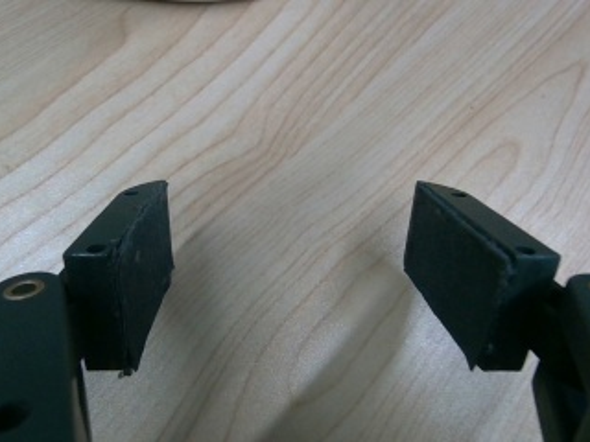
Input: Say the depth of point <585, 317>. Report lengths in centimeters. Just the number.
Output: 5.6
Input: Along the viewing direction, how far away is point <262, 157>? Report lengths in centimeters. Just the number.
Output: 12.3
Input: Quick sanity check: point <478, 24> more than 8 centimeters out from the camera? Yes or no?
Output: yes
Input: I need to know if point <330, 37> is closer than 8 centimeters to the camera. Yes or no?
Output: no
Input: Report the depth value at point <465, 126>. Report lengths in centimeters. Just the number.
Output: 13.6
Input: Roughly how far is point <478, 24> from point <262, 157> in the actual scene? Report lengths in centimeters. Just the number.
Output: 10.1
